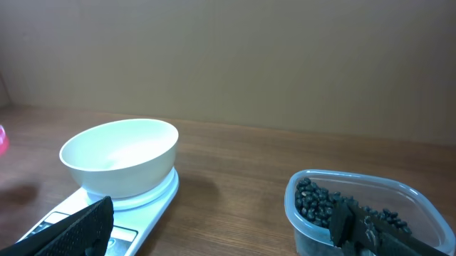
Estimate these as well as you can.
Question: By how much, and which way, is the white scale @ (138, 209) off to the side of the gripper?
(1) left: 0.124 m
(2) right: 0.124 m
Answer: 1

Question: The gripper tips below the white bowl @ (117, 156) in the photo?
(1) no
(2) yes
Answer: 2

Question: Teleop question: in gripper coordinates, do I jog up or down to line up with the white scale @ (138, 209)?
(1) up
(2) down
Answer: 2

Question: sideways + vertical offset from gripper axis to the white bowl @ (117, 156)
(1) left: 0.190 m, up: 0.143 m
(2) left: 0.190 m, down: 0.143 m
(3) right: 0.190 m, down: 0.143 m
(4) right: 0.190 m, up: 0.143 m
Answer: 2

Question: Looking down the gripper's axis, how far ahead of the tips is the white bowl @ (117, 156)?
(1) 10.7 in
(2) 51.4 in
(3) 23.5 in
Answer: 1

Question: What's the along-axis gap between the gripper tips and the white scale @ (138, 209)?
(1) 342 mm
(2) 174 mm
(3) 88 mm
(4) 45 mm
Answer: 2

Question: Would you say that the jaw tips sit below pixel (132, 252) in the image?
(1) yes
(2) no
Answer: 2

